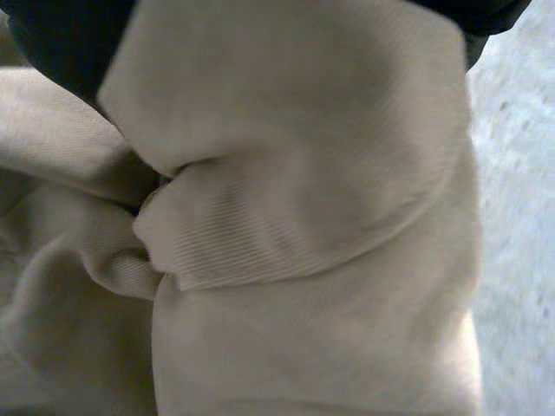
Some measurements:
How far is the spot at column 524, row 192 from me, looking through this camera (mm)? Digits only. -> 576
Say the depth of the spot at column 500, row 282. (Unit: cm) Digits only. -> 53.6
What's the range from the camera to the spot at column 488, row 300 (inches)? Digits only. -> 20.8
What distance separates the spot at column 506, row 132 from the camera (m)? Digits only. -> 0.607
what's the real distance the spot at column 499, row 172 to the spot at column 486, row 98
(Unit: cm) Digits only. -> 14.5
